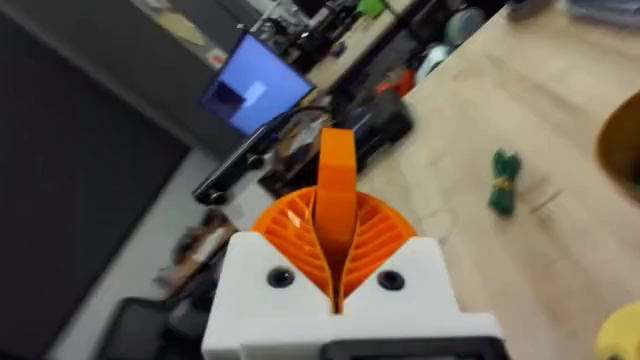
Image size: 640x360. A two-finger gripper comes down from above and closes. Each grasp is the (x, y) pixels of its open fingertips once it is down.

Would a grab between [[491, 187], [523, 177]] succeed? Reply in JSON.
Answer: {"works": true}

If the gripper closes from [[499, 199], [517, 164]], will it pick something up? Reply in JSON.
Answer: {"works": false, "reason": "too_narrow"}

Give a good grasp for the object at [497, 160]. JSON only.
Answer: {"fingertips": [[488, 191], [529, 171]]}

